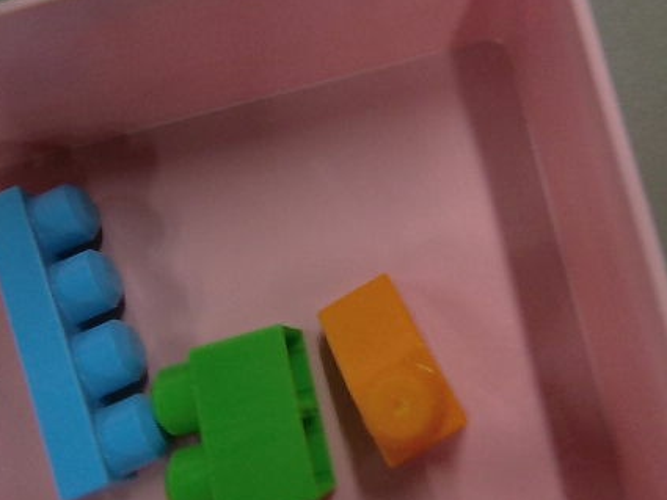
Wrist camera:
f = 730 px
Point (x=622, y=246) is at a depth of 20.6 cm.
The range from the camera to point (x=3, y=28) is 25.3 cm.
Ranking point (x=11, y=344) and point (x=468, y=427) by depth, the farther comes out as point (x=11, y=344).
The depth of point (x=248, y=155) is 32.4 cm.
